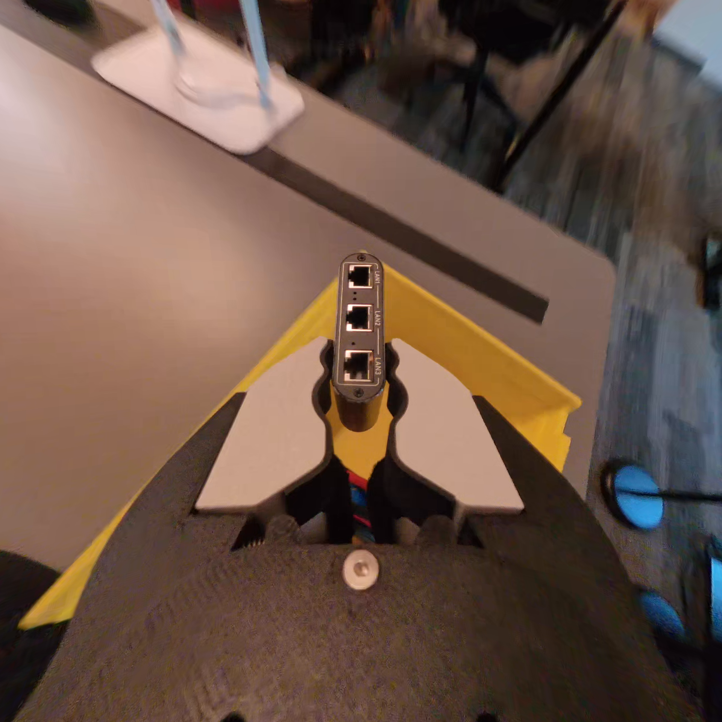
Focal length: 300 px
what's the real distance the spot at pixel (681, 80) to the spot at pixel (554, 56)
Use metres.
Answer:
about 1.379 m
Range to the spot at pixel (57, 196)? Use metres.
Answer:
about 0.317 m
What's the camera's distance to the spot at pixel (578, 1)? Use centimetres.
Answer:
about 97.4 cm
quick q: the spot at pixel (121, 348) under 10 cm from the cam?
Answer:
no
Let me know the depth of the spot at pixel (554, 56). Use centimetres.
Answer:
about 229.7 cm
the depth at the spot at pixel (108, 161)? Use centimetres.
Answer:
about 34.4 cm
